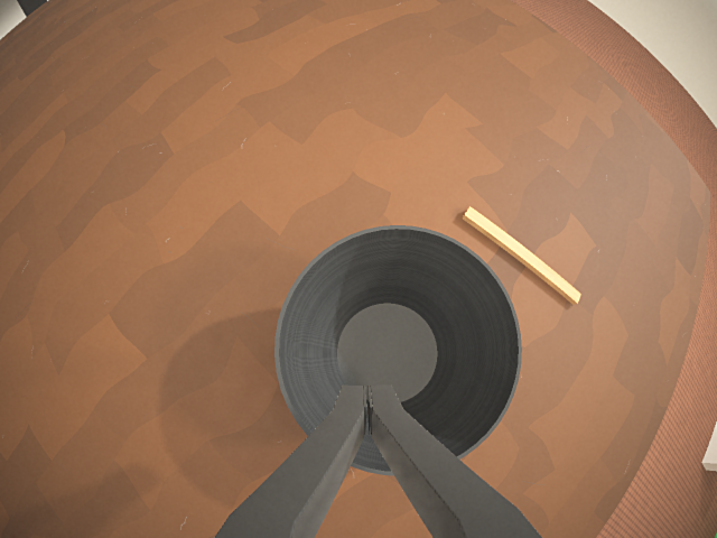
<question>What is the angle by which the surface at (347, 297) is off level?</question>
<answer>56 degrees</answer>
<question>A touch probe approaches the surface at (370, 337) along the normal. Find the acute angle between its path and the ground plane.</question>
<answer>90 degrees</answer>
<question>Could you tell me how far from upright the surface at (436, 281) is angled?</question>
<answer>31 degrees</answer>
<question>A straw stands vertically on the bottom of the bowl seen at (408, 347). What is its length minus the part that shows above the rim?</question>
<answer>4.8 centimetres</answer>
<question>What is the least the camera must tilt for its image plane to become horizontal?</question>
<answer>18 degrees</answer>
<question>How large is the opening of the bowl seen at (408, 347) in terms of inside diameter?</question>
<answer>11.1 centimetres</answer>
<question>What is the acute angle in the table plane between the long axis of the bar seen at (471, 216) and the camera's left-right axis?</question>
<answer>35 degrees</answer>
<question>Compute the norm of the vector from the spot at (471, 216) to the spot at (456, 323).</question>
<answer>7.7 centimetres</answer>
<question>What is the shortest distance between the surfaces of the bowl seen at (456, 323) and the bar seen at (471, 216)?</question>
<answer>6.0 centimetres</answer>
